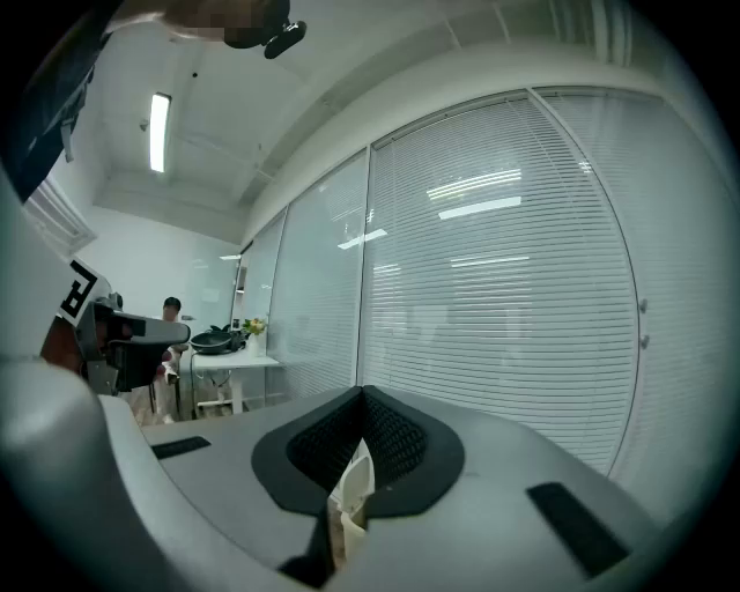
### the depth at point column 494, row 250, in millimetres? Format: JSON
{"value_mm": 416}

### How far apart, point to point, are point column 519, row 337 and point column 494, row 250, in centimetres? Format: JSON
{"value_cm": 24}

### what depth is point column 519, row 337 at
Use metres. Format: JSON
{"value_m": 0.35}

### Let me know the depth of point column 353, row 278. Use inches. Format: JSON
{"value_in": 28}

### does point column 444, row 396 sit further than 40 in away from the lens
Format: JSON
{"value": false}

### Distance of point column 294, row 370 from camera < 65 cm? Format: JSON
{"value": false}

